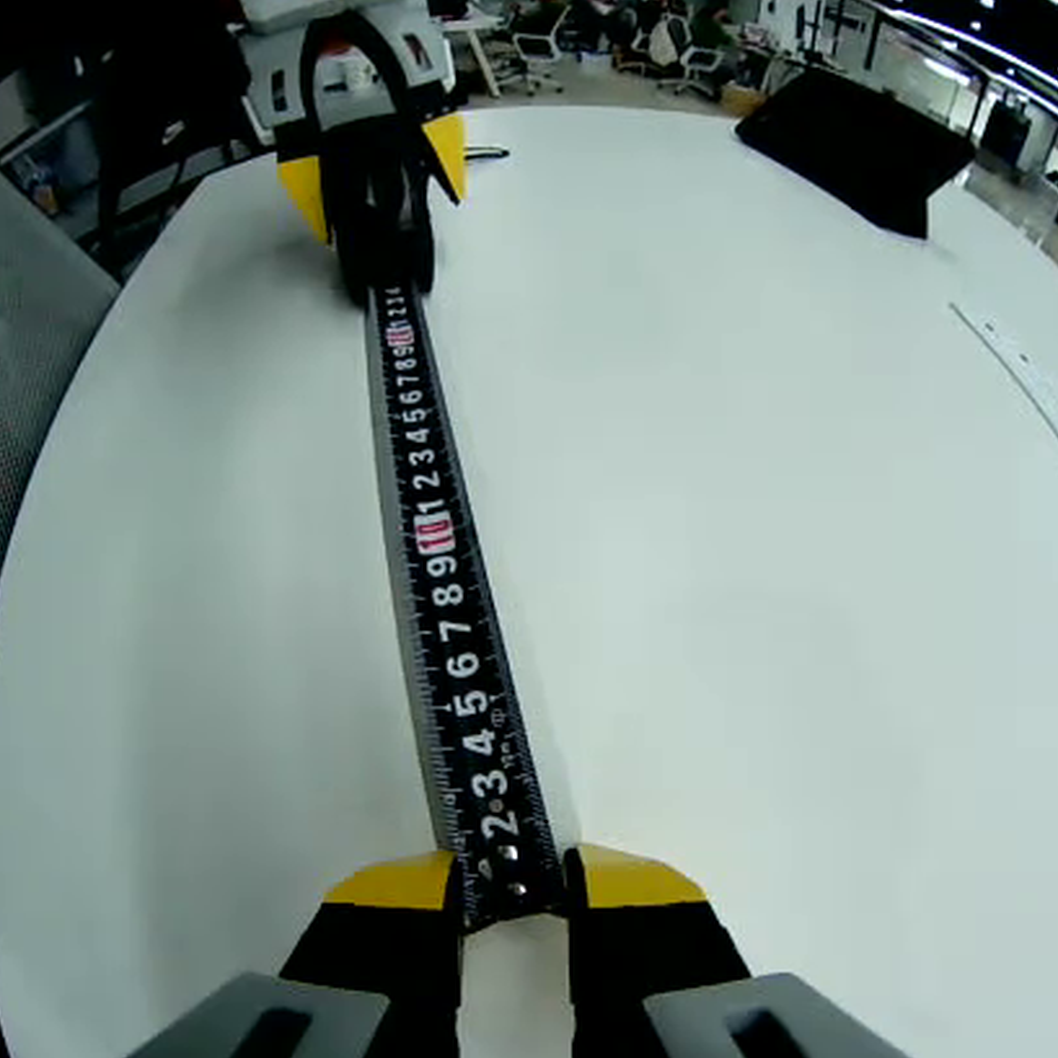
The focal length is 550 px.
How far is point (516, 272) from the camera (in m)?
0.24
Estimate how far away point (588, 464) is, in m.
0.18
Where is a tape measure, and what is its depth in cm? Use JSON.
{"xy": [474, 748], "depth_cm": 13.3}
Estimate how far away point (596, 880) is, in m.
0.09
